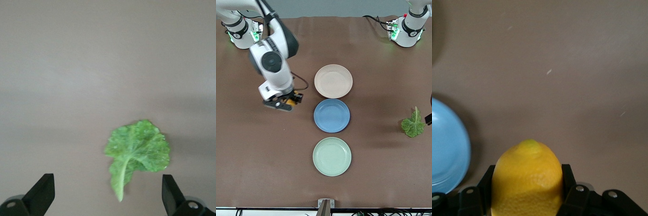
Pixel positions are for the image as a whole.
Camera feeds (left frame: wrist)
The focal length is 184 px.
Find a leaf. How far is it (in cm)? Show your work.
Pixel: (138, 151)
Edge pixels: (109, 172), (161, 132)
Size in the image = √((161 − 109)² + (172 − 132)²) = 66 px
True size ≈ 14.1 cm
Distance from the camera = focal length × true size ÷ size in the image = 184 × 14.1 ÷ 66 = 39.3 cm
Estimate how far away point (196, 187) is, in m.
0.383
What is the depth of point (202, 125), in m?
0.363
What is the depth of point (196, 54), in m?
0.345
